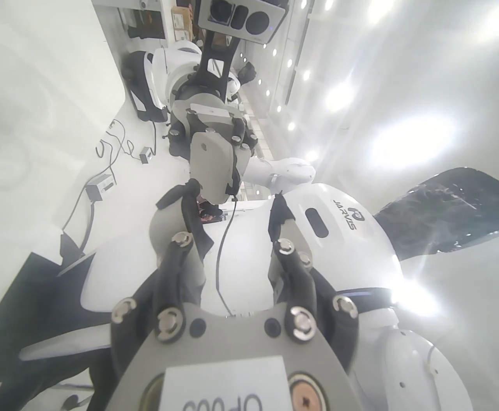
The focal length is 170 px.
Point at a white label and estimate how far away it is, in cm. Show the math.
Position in the image: (253, 384)
Opposite edges: (163, 383), (287, 383)
Span in pixels = 287 - 163 = 124 px
Physical span ≈ 3.3 cm
Depth = focal length × physical span / span in pixels = 170 × 3.3 / 124 = 4.5 cm
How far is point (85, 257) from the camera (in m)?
0.503
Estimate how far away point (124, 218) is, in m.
1.770
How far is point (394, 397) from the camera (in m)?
0.223
